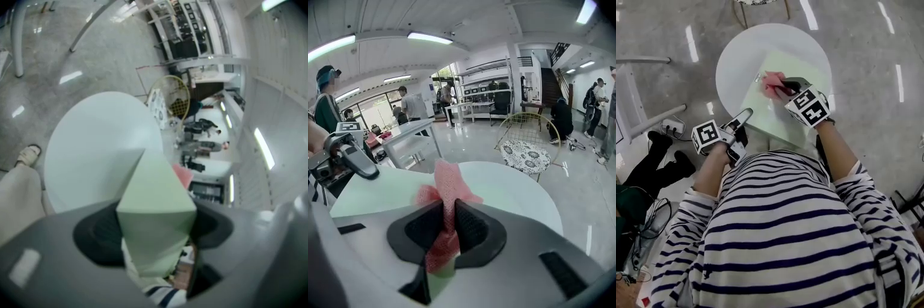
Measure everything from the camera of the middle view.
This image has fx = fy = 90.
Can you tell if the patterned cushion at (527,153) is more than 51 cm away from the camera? Yep.
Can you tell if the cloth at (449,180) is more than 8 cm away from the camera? Yep.
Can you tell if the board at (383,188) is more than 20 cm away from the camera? Nope.
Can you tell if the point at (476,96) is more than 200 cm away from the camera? Yep.
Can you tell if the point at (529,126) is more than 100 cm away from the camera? Yep.
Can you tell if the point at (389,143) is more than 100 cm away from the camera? Nope.
